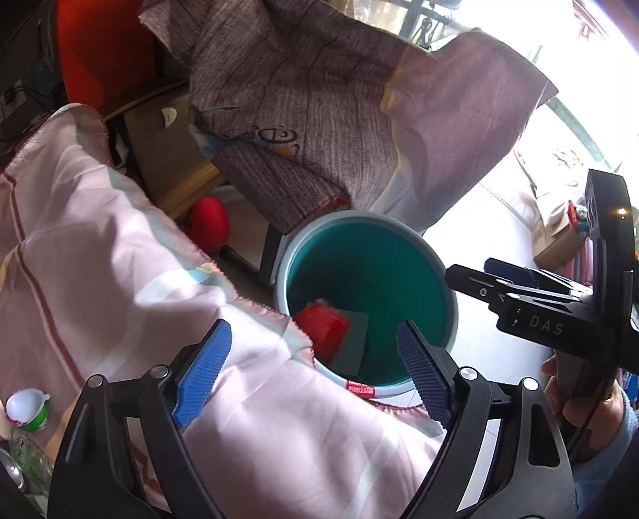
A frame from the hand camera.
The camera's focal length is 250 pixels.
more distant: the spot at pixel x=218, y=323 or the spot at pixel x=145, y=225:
spot at pixel x=145, y=225
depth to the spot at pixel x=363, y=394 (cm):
20.6
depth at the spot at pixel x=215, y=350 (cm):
9.7
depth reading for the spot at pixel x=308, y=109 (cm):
33.0
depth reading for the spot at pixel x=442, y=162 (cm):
46.2
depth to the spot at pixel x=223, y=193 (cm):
84.7
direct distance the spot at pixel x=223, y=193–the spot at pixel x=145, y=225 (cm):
75.0
